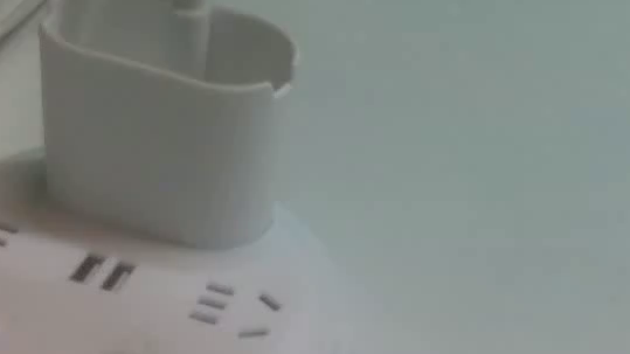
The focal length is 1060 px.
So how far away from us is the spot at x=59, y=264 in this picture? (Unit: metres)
Approximately 0.301 metres.
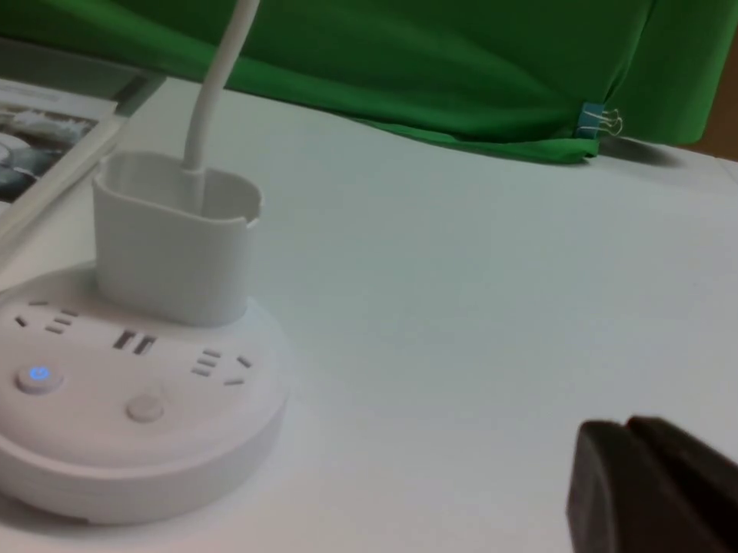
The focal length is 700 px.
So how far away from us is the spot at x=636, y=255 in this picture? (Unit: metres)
Approximately 0.533 metres.
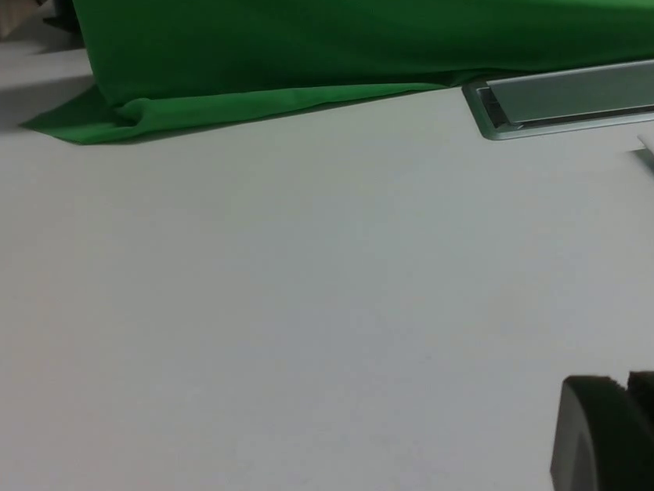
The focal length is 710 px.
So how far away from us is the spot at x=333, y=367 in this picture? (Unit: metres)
Approximately 0.329 metres.
